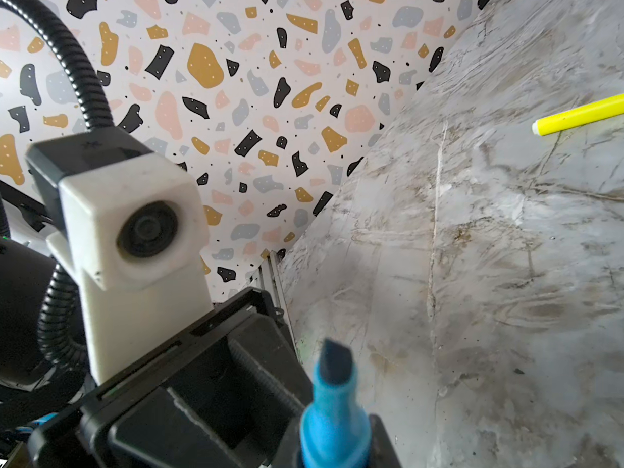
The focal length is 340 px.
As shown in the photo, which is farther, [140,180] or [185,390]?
[185,390]

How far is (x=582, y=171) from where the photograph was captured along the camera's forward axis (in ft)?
0.90

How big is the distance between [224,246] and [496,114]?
1.769 feet

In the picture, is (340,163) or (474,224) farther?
(340,163)

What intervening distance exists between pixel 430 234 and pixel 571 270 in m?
0.15

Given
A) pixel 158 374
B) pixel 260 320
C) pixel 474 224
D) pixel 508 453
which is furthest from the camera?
pixel 474 224

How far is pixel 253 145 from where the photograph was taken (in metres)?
0.66

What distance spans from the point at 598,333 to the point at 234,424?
0.746 feet

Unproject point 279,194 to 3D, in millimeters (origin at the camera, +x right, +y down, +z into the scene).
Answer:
(-63, -76, 705)

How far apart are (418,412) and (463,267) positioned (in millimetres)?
130

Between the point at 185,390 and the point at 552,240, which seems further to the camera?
the point at 552,240

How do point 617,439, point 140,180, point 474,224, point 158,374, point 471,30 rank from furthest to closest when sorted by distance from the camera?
point 471,30, point 474,224, point 617,439, point 158,374, point 140,180

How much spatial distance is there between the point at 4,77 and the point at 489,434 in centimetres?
77.2

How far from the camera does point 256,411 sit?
0.15 metres

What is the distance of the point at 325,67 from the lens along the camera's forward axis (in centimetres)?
64.0

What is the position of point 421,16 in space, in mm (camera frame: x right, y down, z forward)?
(210, -385, 637)

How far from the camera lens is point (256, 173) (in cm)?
68.3

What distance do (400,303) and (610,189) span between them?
20.4 cm

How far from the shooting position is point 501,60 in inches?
17.91

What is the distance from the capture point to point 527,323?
0.24 meters

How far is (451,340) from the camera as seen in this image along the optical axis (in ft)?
0.95

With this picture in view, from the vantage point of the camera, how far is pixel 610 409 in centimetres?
18.3

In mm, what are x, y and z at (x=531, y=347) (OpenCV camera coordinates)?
(160, 77, 234)
